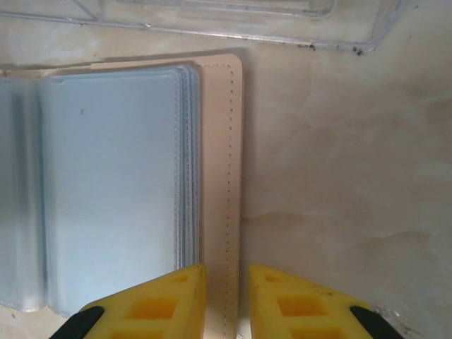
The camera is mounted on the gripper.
Expressed in the hand's own frame, the displacement to the box at 233,14 is 0.2 cm to the right, 8.0 cm up and 3.7 cm forward.
